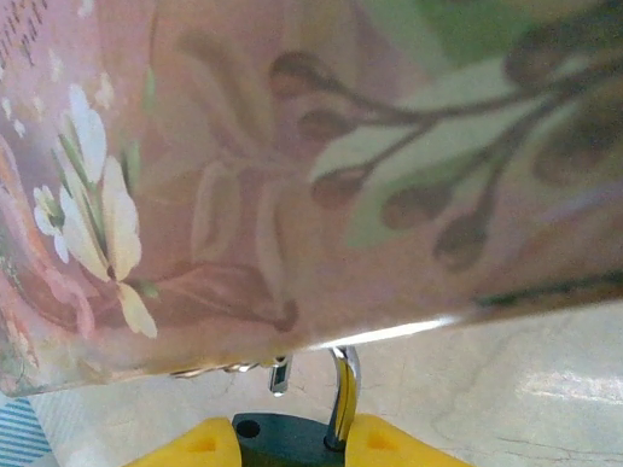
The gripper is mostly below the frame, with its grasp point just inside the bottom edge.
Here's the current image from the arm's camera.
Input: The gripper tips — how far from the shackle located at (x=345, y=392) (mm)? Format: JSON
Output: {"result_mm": 19}
